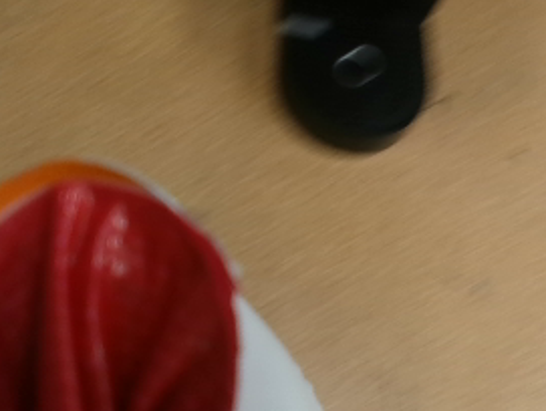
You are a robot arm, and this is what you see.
Q: I'd like the distance from the camera to point x=9, y=7. Use millimeters. No need to be exact.
A: 447 mm.
Q: Please estimate how far point x=113, y=79 lies from point x=478, y=262. Use millimeters. No need to be exact.
A: 292 mm.
Q: the depth at point x=113, y=79 (millimeters)? No need to be exact.
A: 441 mm.
Q: Let me know whether point x=343, y=279 is farther from the camera than 730 mm.
A: Nope.
Q: How far is point x=502, y=21 located from point x=226, y=148 (millimeters)? No need to be exact.
A: 286 mm.
Q: please estimate depth for point x=283, y=49
Use millimeters. No need to be exact.
A: 449 mm.
